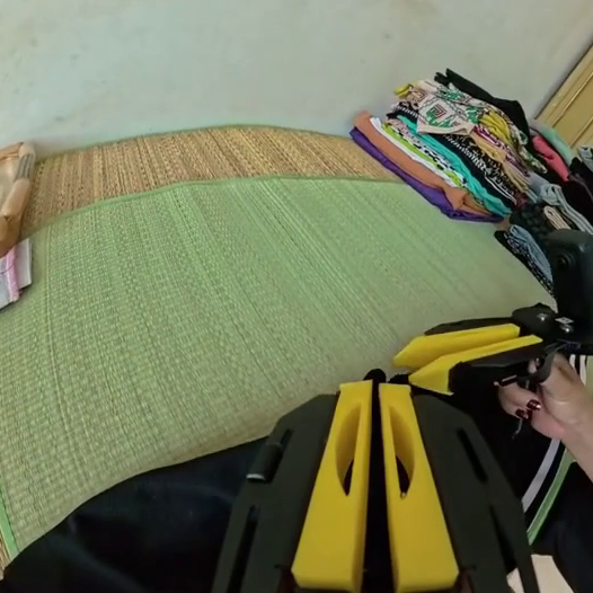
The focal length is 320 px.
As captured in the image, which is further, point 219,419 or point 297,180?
point 297,180

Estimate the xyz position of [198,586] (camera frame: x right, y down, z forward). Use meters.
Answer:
(-0.093, 0.208, 0.173)

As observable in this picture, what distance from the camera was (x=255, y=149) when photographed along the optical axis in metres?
0.847

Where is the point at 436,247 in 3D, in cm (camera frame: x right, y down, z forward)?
(33.6, -13.6, 74.8)

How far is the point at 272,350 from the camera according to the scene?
0.412 metres

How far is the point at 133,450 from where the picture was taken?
28.7 cm

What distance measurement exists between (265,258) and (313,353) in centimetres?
19.5

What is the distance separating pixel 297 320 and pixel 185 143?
623mm

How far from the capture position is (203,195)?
0.630 metres

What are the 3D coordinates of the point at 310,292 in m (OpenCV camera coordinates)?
(0.022, -0.006, 0.509)

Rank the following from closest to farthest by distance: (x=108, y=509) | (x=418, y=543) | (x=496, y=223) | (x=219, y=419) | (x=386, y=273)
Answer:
(x=418, y=543), (x=108, y=509), (x=219, y=419), (x=386, y=273), (x=496, y=223)

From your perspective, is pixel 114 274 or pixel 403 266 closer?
pixel 114 274

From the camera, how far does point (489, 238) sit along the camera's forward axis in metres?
0.931

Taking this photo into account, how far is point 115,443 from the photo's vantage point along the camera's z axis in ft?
0.941

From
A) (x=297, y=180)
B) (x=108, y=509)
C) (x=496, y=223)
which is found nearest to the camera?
(x=108, y=509)

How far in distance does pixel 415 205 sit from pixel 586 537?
90.4cm

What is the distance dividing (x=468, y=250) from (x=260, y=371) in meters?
0.697

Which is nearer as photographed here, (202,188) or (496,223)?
(202,188)

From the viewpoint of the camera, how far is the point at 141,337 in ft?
1.263

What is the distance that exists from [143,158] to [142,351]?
54.3cm

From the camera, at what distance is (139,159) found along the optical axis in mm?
700

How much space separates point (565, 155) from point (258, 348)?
1628 mm

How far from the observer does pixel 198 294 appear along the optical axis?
454mm
